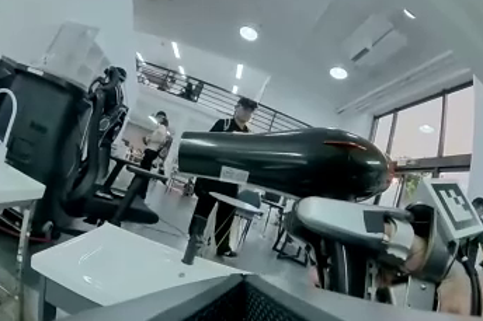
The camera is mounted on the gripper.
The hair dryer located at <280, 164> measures 6.2 centimetres across.
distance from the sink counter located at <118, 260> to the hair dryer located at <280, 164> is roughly 60.0 centimetres
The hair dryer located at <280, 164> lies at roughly 19.3 centimetres from the camera.
